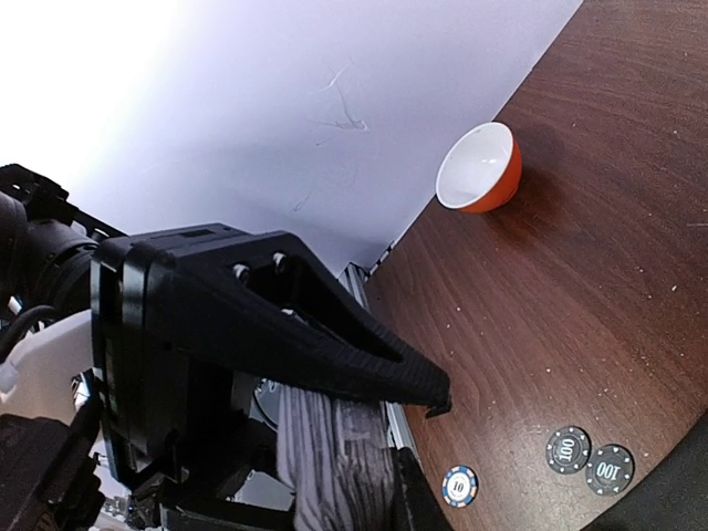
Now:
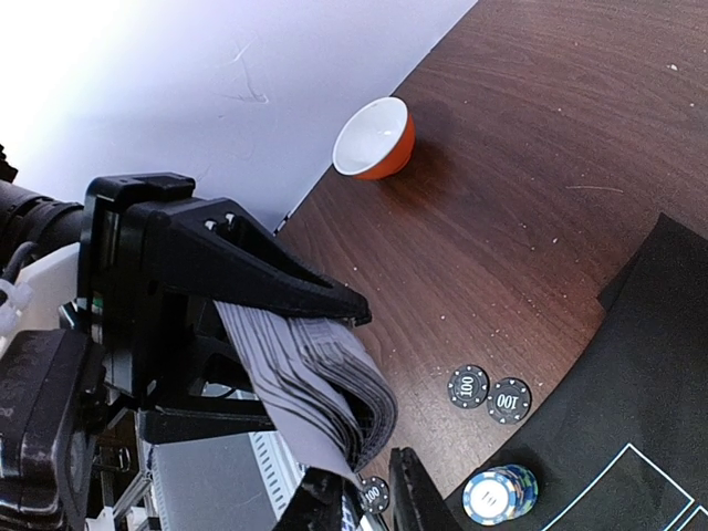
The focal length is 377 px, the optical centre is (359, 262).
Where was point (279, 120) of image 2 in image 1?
[379, 147]
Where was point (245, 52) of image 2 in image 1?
[339, 77]
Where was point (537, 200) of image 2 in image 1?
[655, 240]
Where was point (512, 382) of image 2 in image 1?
[616, 449]
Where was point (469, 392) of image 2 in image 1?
[568, 456]
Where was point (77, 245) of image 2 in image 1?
moved
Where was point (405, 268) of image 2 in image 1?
[511, 312]
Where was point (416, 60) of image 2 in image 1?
[518, 79]
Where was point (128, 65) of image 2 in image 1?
[220, 94]
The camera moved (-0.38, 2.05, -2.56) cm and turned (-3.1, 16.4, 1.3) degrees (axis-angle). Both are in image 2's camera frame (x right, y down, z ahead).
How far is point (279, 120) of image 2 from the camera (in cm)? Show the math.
Match in image 1: (379, 147)
Lens distortion: too large to triangulate
Depth by eye ≈ 56.8 cm
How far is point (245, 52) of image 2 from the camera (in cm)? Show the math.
Match in image 1: (339, 77)
Lens distortion: too large to triangulate
Depth by eye ≈ 48.3 cm
